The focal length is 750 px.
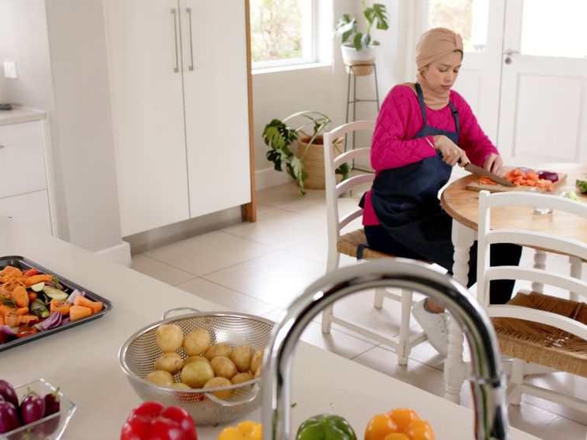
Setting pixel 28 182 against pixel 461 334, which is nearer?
pixel 461 334

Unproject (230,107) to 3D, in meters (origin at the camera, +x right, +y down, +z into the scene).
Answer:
(-0.36, -0.65, 4.37)

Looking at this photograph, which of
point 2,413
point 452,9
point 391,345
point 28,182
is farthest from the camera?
point 452,9

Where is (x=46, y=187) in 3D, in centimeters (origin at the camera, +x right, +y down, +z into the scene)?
(-117, -15, 359)

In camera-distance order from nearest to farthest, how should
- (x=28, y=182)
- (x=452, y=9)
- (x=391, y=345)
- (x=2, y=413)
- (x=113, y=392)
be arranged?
1. (x=2, y=413)
2. (x=113, y=392)
3. (x=391, y=345)
4. (x=28, y=182)
5. (x=452, y=9)

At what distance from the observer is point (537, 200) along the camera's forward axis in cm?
197

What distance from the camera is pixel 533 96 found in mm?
5140

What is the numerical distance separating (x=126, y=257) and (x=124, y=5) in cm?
128

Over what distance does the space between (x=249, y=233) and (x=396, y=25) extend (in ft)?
6.99

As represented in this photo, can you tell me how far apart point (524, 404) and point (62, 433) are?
1944 mm

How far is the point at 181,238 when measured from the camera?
4.45 m

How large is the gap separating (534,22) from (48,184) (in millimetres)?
3302

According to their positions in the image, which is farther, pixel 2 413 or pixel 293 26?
pixel 293 26

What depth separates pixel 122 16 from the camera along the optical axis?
12.2 feet

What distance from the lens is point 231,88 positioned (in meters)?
4.34

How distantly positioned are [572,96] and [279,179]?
6.95 feet

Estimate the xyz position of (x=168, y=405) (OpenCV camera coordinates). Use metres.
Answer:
(-0.18, 0.27, 1.10)

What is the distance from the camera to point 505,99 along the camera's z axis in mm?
5278

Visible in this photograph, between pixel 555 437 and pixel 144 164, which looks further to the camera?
pixel 144 164

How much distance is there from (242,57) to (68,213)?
1.40 meters

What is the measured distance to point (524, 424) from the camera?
253 cm

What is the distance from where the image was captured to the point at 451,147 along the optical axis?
274 cm

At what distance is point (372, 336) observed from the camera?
299cm
